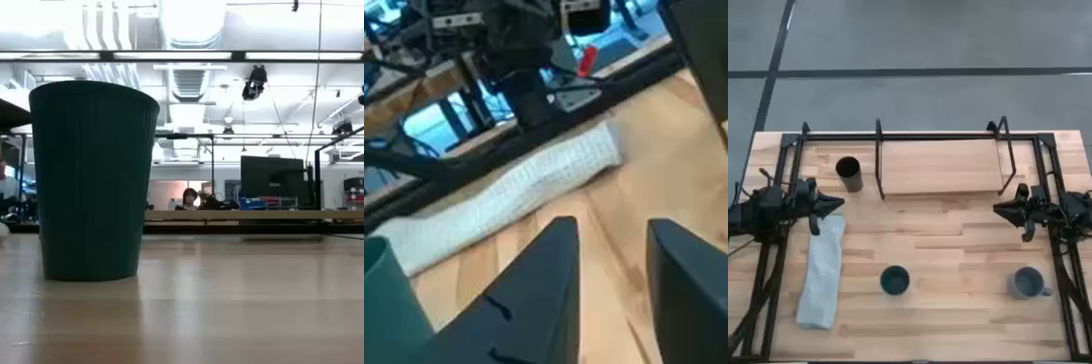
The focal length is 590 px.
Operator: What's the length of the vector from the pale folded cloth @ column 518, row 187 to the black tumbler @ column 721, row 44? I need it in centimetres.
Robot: 25.1 cm.
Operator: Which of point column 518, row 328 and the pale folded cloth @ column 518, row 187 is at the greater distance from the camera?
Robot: The pale folded cloth @ column 518, row 187.
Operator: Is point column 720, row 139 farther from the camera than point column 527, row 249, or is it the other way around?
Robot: Point column 720, row 139.
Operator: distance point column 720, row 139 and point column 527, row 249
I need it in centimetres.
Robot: 48.1 cm.
